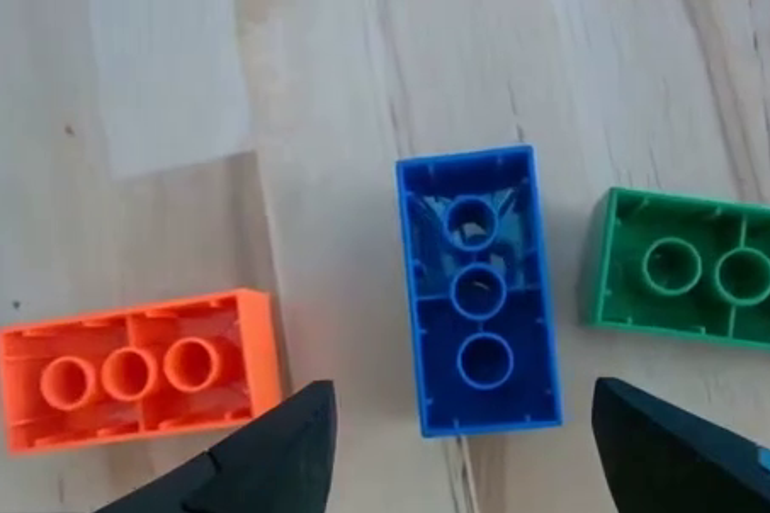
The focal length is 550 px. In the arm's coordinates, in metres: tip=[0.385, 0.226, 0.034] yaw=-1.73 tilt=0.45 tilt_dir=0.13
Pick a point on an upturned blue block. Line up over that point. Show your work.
Upturned blue block: at (476, 289)
Spot straight below the gripper: (476, 392)
Offset right in the image ~ 0.000 m
Offset up in the image ~ 0.024 m
Image right, in the arm's axes = (cos(yaw), sin(yaw)) = (cos(-1.73), sin(-1.73)) = (-0.159, -0.987)
Image up, in the arm's axes = (-sin(yaw), cos(yaw)) = (0.987, -0.159)
Move = offset right * image right + offset up * image up = 0.000 * (-0.159, -0.987) + 0.024 * (0.987, -0.159) = (0.024, -0.004) m
New position = tip + move = (0.385, 0.226) + (0.024, -0.004) = (0.409, 0.222) m
Distance to move = sqrt(0.024**2 + (-0.004)**2) = 0.024 m
Already lined up (within 0.02 m)? 0.024 >= 0.02, so no
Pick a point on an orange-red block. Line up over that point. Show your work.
Orange-red block: at (136, 369)
Spot straight below the gripper: (476, 392)
Offset right in the image ~ -0.084 m
Offset up in the image ~ 0.005 m
Image right, in the arm's axes = (cos(yaw), sin(yaw)) = (cos(-1.73), sin(-1.73)) = (-0.159, -0.987)
Image up, in the arm's axes = (-sin(yaw), cos(yaw)) = (0.987, -0.159)
Move = offset right * image right + offset up * image up = -0.084 * (-0.159, -0.987) + 0.005 * (0.987, -0.159) = (0.018, 0.082) m
New position = tip + move = (0.385, 0.226) + (0.018, 0.082) = (0.403, 0.308) m
Distance to move = sqrt(0.018**2 + 0.082**2) = 0.084 m
Already lined up (within 0.02 m)? 0.084 >= 0.02, so no
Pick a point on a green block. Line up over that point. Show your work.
Green block: at (748, 277)
Spot straight below the gripper: (476, 392)
Offset right in the image ~ 0.061 m
Offset up in the image ~ 0.027 m
Image right, in the arm's axes = (cos(yaw), sin(yaw)) = (cos(-1.73), sin(-1.73)) = (-0.159, -0.987)
Image up, in the arm's axes = (-sin(yaw), cos(yaw)) = (0.987, -0.159)
Move = offset right * image right + offset up * image up = 0.061 * (-0.159, -0.987) + 0.027 * (0.987, -0.159) = (0.017, -0.065) m
New position = tip + move = (0.385, 0.226) + (0.017, -0.065) = (0.402, 0.161) m
Distance to move = sqrt(0.017**2 + (-0.065)**2) = 0.067 m
Already lined up (within 0.02 m)? 0.067 >= 0.02, so no
